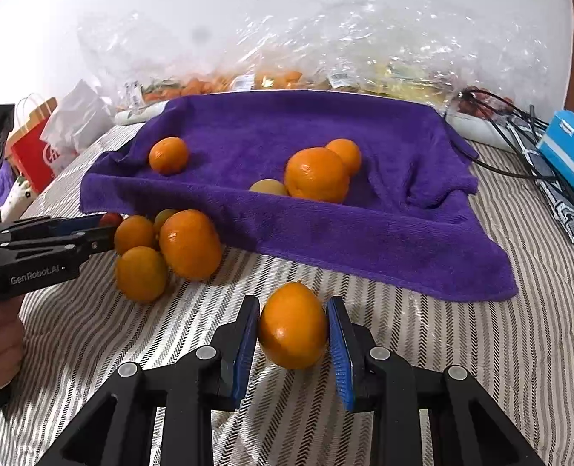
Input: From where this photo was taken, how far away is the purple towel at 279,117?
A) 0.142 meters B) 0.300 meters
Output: B
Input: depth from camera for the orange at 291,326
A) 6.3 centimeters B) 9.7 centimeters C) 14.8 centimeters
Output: B
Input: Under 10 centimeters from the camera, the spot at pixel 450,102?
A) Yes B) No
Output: B
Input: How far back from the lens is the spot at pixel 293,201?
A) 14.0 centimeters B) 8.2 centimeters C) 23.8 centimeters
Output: A
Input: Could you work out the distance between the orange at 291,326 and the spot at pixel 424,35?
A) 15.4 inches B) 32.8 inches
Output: A
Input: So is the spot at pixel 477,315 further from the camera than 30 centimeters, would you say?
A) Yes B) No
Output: B
